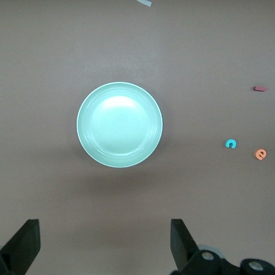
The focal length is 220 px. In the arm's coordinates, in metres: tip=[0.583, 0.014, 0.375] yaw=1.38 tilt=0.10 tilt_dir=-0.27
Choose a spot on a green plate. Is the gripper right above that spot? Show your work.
Green plate: at (119, 125)
Spot straight below the gripper: (116, 136)
Error right in the picture ≈ 0.007 m
Error up in the picture ≈ 0.028 m
Picture right, in the arm's axes = (cos(yaw), sin(yaw)) = (cos(1.38), sin(1.38)) = (0.190, 0.982)
Picture up, in the arm's axes = (-sin(yaw), cos(yaw)) = (-0.982, 0.190)
Move = error right * picture right + error up * picture up = 0.007 * (0.190, 0.982) + 0.028 * (-0.982, 0.190) = (-0.026, 0.012) m
New position = tip + move = (0.583, 0.014) + (-0.026, 0.012) = (0.557, 0.026) m
Length of the move = sqrt((-0.026)^2 + 0.012^2) = 0.029 m
Lined up (within 0.02 m)? 0.029 >= 0.02, so no
